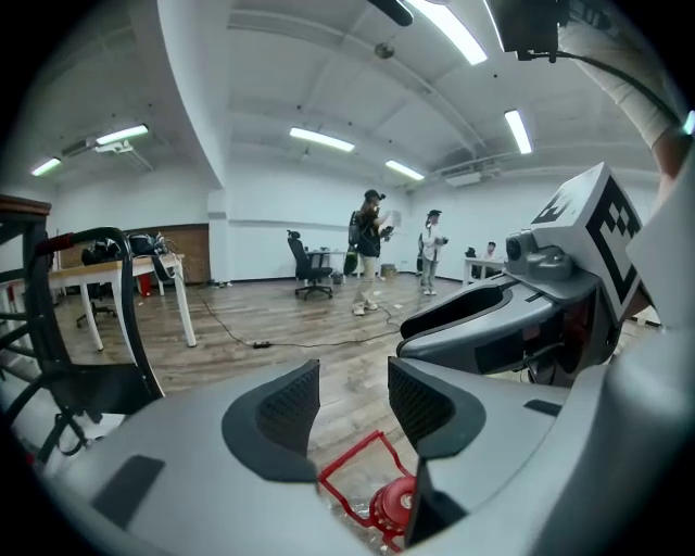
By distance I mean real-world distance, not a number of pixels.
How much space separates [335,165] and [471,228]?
13.800 feet

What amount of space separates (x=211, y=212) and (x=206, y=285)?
169.8 centimetres

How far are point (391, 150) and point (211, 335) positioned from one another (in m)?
4.877

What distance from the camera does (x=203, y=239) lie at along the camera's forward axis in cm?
305.3

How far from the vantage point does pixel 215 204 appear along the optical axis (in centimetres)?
283.8

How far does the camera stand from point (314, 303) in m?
2.413

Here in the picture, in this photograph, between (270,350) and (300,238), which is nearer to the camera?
(270,350)

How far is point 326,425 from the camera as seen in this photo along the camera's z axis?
0.618 m

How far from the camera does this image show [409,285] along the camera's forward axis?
13.129 ft

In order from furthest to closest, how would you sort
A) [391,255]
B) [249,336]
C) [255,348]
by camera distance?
1. [391,255]
2. [249,336]
3. [255,348]

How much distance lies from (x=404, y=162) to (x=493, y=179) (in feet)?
7.983

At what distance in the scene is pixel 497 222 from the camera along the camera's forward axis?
3301mm

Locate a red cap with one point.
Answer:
[393, 504]

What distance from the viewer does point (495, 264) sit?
4.613ft

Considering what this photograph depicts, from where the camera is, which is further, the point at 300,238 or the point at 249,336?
the point at 300,238

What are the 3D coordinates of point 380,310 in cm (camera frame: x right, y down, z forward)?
(38.1, 43.3, 222.9)

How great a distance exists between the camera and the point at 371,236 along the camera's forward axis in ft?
6.418

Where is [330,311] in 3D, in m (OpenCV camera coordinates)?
(-0.290, 0.426, 2.126)
